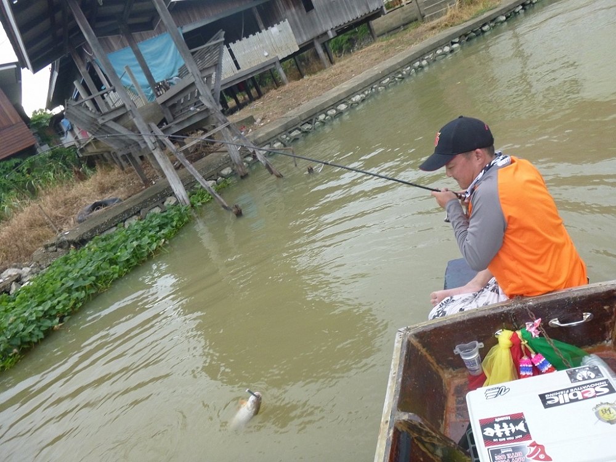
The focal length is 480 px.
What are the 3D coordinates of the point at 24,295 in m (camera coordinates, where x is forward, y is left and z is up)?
(8.27, 4.83, -1.10)

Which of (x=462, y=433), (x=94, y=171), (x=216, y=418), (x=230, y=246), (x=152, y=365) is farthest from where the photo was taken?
(x=94, y=171)

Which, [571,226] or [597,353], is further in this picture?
[571,226]

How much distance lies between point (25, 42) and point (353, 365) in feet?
31.7

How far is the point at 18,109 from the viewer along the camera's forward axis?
80.3ft

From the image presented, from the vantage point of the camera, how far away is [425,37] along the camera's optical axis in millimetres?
17781

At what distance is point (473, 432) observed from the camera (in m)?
1.98

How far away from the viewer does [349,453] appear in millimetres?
3291

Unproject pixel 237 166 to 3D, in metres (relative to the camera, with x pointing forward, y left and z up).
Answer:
(11.60, 1.69, 1.54)

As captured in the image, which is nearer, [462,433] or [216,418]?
[462,433]

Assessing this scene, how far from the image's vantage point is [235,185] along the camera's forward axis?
11.8m

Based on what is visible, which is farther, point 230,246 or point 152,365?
point 230,246

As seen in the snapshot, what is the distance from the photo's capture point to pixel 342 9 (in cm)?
2003

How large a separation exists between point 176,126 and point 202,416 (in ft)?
24.8

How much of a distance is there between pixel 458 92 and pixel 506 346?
31.6ft

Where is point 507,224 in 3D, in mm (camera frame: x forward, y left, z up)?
(2332, -962, 31)

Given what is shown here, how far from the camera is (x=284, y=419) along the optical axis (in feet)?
12.8

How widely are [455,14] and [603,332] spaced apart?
18.3 m

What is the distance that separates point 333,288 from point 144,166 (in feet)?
42.3

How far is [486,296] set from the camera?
2.88 m

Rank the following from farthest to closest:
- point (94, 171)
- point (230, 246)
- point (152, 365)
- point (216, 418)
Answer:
point (94, 171)
point (230, 246)
point (152, 365)
point (216, 418)

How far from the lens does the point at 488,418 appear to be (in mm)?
1999

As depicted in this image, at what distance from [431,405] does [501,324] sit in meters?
0.57
